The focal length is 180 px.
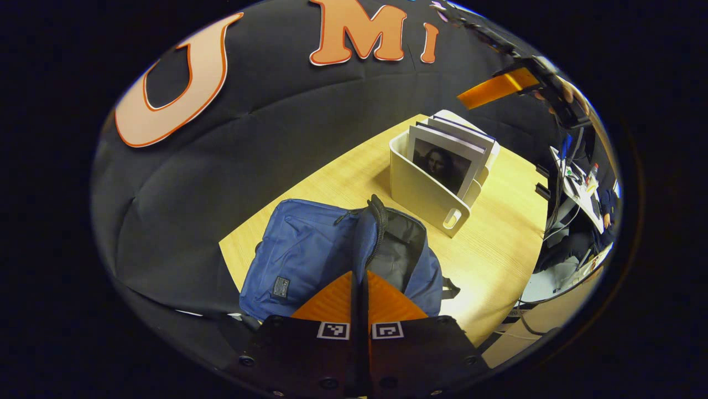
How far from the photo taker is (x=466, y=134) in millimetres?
286

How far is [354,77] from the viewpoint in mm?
362

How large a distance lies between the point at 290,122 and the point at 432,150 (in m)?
0.314

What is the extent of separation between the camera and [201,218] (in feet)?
1.014

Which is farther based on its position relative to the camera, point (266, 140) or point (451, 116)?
point (451, 116)

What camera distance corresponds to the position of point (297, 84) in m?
0.279

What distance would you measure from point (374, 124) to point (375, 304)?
0.628 meters

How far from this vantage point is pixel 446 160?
0.999 ft

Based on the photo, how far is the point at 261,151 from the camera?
34.4cm

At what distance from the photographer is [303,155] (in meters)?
0.451

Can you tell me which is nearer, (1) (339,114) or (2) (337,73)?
(2) (337,73)

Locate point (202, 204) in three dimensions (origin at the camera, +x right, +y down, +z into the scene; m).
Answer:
(-0.343, 0.006, 0.295)

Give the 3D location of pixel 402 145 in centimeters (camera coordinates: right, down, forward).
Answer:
(11.8, -15.0, 38.7)

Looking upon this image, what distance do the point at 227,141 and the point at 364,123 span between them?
1.403 ft

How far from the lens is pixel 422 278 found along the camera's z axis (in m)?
0.284

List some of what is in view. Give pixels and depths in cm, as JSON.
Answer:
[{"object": "unzipped blue fabric schoolbag", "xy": [310, 255], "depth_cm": 30.7}, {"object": "light wooden table", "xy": [498, 244], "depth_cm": 33.3}]

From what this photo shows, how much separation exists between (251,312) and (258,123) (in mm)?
408

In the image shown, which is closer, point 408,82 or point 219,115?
point 219,115
